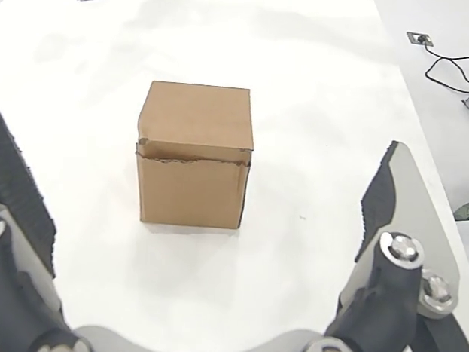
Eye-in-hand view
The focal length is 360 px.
Operator: Before I do anything, I need to know how wide the cardboard near column 196, row 144 is.
Robot: 3 inches
Operator: how long is the thing, the cardboard near column 196, row 144
Robot: 4 inches
Operator: distance camera the cardboard near column 196, row 144
Robot: 9 inches
